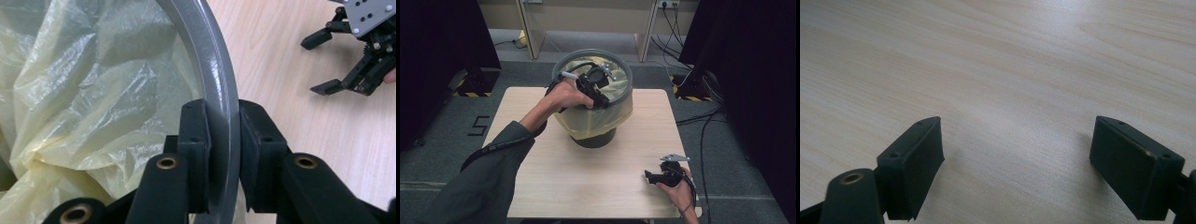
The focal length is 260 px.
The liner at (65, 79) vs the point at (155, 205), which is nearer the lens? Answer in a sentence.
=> The nearer to the camera, of the liner at (65, 79) and the point at (155, 205), is the point at (155, 205).
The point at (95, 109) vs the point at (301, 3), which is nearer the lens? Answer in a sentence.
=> The nearer to the camera, of the point at (95, 109) and the point at (301, 3), is the point at (95, 109).
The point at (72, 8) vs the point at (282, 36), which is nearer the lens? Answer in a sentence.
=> The nearer to the camera, of the point at (72, 8) and the point at (282, 36), is the point at (72, 8).
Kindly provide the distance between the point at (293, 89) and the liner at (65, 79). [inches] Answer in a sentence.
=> The estimated distance from the liner at (65, 79) to the point at (293, 89) is 12.9 inches.
